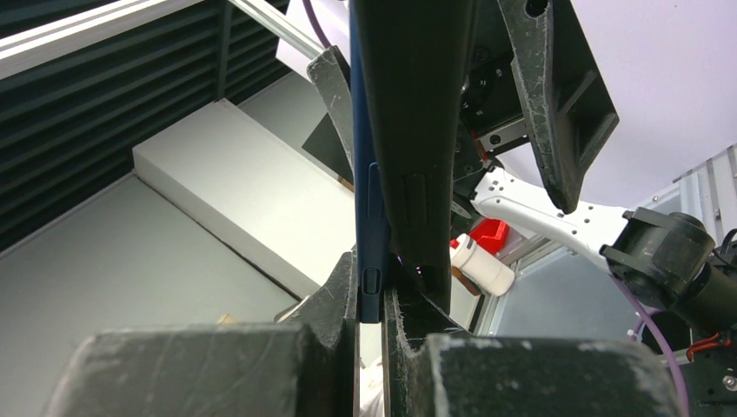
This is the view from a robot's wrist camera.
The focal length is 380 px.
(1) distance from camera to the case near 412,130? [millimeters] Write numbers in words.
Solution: seventy millimetres
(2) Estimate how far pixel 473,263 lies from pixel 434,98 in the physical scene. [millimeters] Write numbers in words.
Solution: eight hundred seventy-two millimetres
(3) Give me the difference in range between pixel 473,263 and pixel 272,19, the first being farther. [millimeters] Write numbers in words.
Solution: one hundred fifty-six millimetres
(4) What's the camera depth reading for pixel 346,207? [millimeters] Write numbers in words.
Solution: three thousand five millimetres
